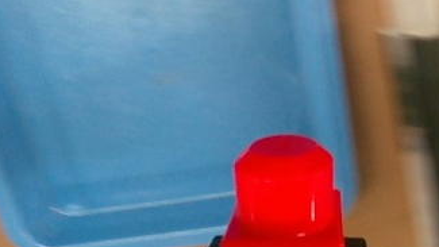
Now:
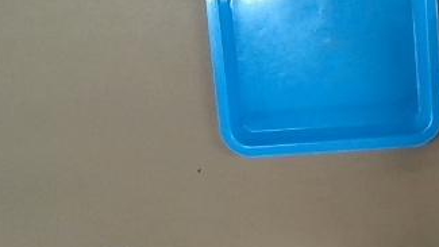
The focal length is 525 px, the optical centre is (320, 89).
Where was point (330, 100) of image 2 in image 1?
[180, 162]
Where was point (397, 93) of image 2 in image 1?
hidden
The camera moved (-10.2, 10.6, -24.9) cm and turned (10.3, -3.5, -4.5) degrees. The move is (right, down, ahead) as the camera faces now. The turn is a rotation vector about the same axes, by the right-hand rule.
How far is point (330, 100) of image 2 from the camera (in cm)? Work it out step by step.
Match in image 1: (180, 162)
Lens distortion: small
Corrected for the turn = (180, 162) rotated by (-10.3, 3.5, 4.5) degrees = (200, 249)
Shift in y = 249 - 100 = 149 px
Pixels from centre = 249 - 89 = 160 px
Depth = (focal length * move down - pixels from centre * move ahead) / shift = (525 * 10.6 - 160 * (-24.9)) / 149 = (5565 - (-3984)) / 149 = 9549 / 149 = 64.1 cm
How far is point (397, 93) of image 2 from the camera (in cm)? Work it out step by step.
Match in image 1: hidden, so can't triangulate
Depth by eye: about 63.3 cm
